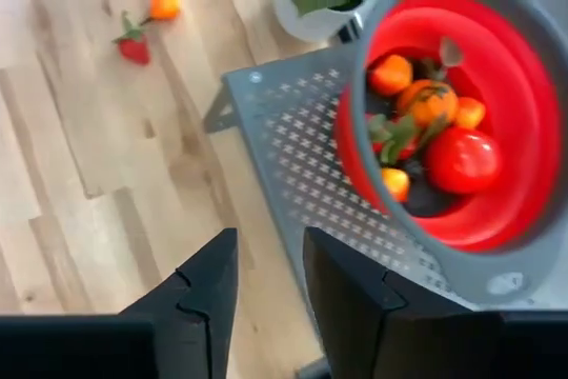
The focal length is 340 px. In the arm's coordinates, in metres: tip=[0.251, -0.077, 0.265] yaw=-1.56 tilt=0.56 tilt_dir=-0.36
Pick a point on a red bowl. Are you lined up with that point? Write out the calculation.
Red bowl: at (501, 77)
Going straight down, the gripper lands at: (200, 243)
Offset right in the picture ≈ 0.225 m
Offset up in the picture ≈ 0.133 m
Picture right, in the arm's axes = (cos(yaw), sin(yaw)) = (cos(-1.56), sin(-1.56)) = (0.011, -1.000)
Picture up, in the arm's axes = (-sin(yaw), cos(yaw)) = (1.000, 0.011)
Move = offset right * picture right + offset up * picture up = 0.225 * (0.011, -1.000) + 0.133 * (1.000, 0.011) = (0.135, -0.224) m
Target = tip + move = (0.251, -0.077) + (0.135, -0.224) = (0.386, -0.301) m
Length of the move = sqrt(0.135^2 + (-0.224)^2) = 0.262 m
Lined up (within 0.02 m)? 0.262 >= 0.02, so no
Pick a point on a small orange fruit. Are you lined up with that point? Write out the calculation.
Small orange fruit: at (390, 75)
Going straight down, the gripper lands at: (200, 243)
Offset right in the picture ≈ 0.130 m
Offset up in the picture ≈ 0.129 m
Picture right, in the arm's axes = (cos(yaw), sin(yaw)) = (cos(-1.56), sin(-1.56)) = (0.011, -1.000)
Picture up, in the arm's axes = (-sin(yaw), cos(yaw)) = (1.000, 0.011)
Move = offset right * picture right + offset up * picture up = 0.130 * (0.011, -1.000) + 0.129 * (1.000, 0.011) = (0.130, -0.129) m
Target = tip + move = (0.251, -0.077) + (0.130, -0.129) = (0.381, -0.206) m
Length of the move = sqrt(0.130^2 + (-0.129)^2) = 0.183 m
Lined up (within 0.02 m)? 0.183 >= 0.02, so no
